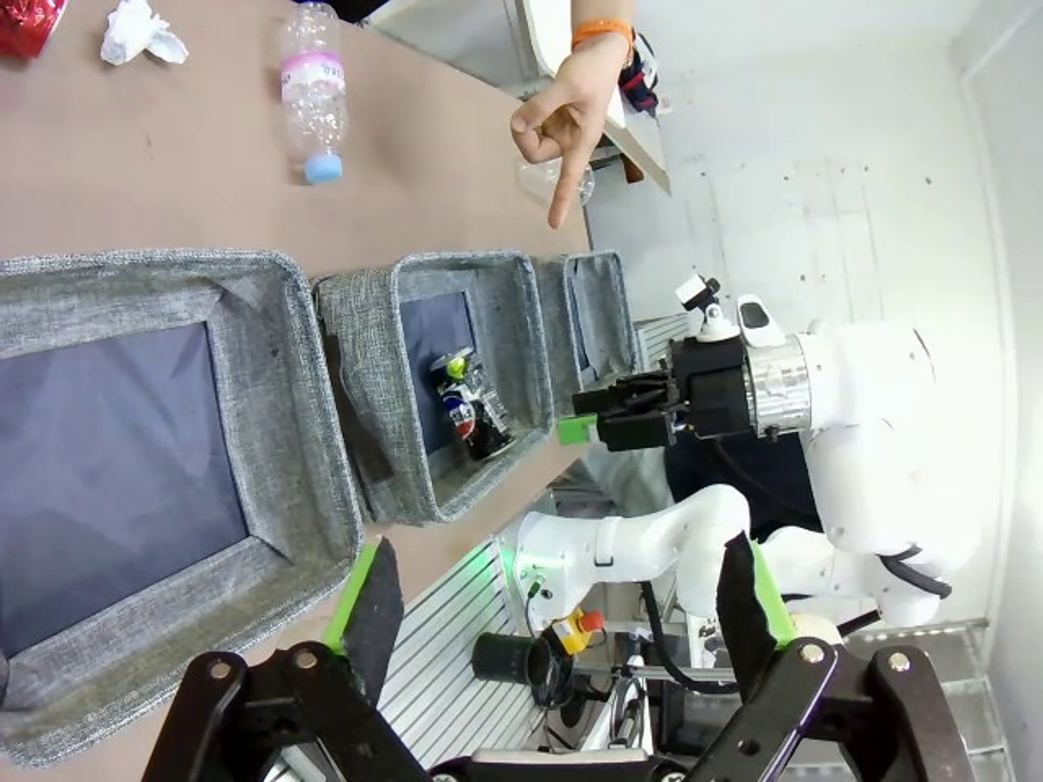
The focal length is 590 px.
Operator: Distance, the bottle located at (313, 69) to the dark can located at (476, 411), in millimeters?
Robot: Best guess: 362 millimeters.
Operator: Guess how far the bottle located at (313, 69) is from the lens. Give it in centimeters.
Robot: Depth: 41.7 centimeters.
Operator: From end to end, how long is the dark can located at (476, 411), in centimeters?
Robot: Somewhere around 11.1 centimeters.
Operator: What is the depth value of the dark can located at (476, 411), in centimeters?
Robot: The depth is 59.9 centimeters.
